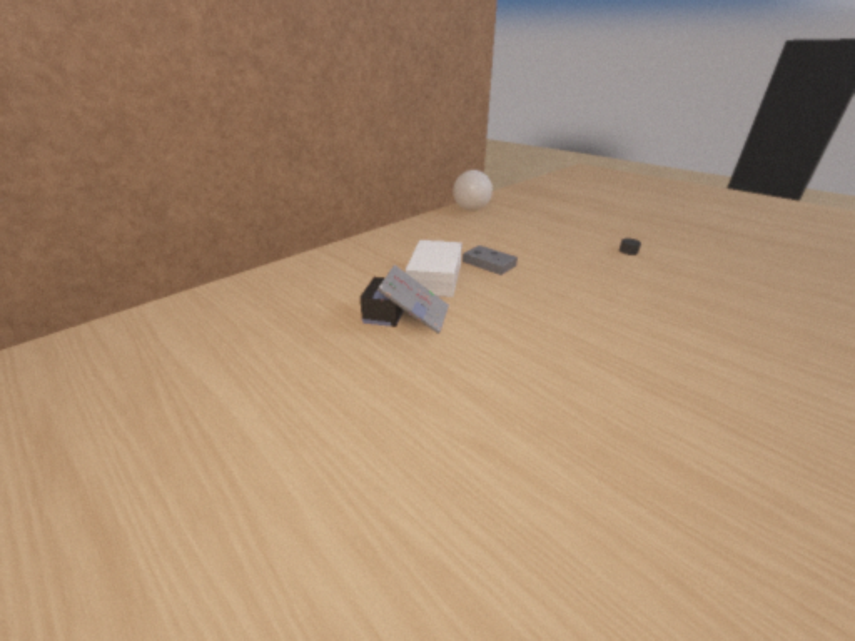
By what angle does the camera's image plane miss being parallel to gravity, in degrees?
33

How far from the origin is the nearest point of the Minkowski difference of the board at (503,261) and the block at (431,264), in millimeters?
10

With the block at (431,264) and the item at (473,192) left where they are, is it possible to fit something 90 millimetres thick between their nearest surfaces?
Yes.

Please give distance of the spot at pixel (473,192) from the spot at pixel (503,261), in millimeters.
209

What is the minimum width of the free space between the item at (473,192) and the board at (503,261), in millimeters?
154

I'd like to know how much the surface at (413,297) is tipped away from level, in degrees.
35

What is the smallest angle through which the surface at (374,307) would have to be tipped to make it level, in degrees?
89

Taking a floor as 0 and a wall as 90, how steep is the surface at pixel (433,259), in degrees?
0

